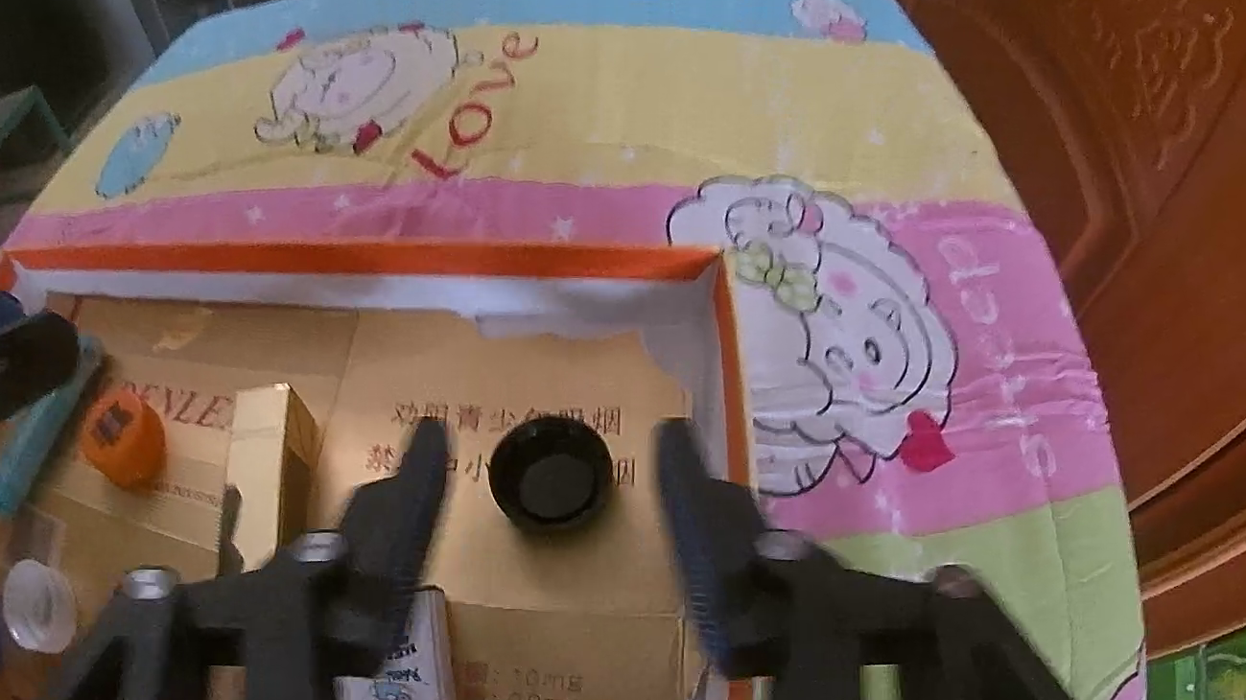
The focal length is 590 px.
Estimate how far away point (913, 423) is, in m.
0.150
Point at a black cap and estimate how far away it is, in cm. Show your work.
Location: (552, 479)
Endpoints: (489, 481), (612, 466)
Apparent size = √((612 − 489)² + (481 − 466)²) = 124 px
Actual size ≈ 3.0 cm
Depth = focal length × actual size ÷ apparent size = 590 × 3.0 ÷ 124 = 14.3 cm
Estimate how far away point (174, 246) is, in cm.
17.0
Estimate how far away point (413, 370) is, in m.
0.169
